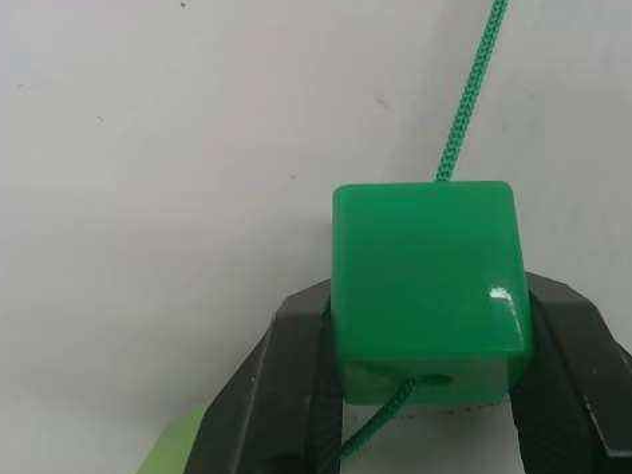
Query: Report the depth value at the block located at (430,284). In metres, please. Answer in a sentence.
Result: The camera is 0.075m from the block located at (430,284).
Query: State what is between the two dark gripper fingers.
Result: a green block
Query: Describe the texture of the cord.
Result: braided
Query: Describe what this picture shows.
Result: A green block threaded on a green braided cord sits between two dark gripper fingers above a whitish surface with small dark specks, with a light green object partly visible at the bottom edge.
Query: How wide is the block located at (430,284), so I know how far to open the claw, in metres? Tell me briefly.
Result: 0.028m or so.
